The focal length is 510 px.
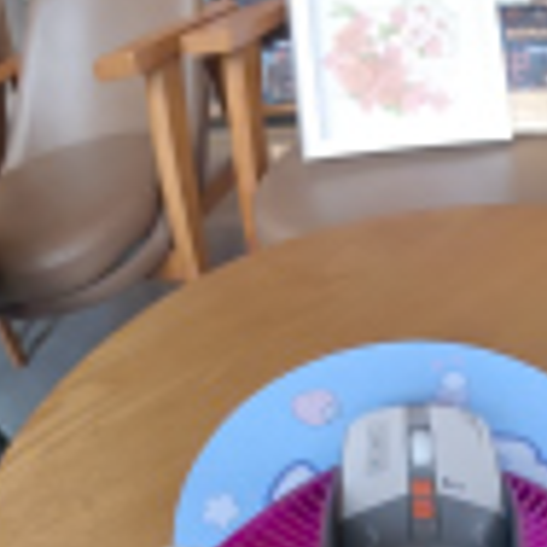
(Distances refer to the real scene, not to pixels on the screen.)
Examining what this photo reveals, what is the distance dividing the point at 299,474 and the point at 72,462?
12.5 cm

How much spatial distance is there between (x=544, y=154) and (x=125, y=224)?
1.856 feet

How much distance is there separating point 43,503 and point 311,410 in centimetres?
15.5

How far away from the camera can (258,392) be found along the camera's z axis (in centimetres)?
25.7

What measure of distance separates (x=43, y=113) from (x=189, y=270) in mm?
544

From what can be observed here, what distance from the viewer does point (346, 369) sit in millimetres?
257

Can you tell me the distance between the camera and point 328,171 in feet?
2.028

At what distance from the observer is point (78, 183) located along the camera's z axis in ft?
2.560

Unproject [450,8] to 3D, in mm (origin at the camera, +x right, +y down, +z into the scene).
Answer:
(220, -370, 605)

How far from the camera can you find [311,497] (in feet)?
0.439

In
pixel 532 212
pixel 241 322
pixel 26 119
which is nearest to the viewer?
pixel 241 322

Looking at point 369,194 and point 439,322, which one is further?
point 369,194

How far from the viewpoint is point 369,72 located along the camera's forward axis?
62.9 cm

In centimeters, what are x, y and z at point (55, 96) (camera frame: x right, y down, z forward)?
(-48.7, -36.0, 95.5)

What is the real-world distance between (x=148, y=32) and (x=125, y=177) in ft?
1.086

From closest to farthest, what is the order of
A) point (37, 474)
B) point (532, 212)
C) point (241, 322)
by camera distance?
point (37, 474), point (241, 322), point (532, 212)

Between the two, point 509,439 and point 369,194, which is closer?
point 509,439

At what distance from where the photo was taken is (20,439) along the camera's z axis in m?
0.261

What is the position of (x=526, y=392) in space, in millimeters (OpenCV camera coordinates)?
(120, 59, 219)

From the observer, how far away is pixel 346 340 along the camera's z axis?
0.900 ft

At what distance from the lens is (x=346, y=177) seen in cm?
59.9

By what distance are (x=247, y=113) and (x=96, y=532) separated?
22.79 inches

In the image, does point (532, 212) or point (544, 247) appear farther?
point (532, 212)
